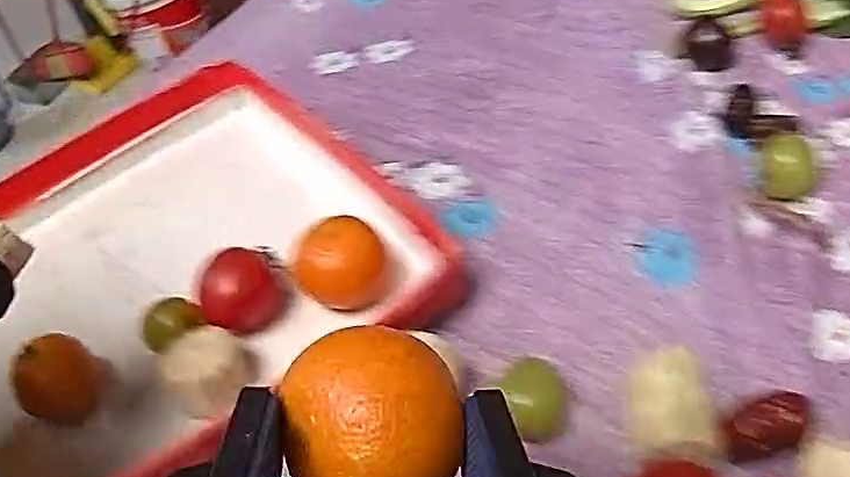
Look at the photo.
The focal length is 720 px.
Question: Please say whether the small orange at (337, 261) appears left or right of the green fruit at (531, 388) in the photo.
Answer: Left.

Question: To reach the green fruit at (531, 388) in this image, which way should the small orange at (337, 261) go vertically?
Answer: Down.

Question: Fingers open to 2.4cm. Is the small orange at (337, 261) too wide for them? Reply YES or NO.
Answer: YES.

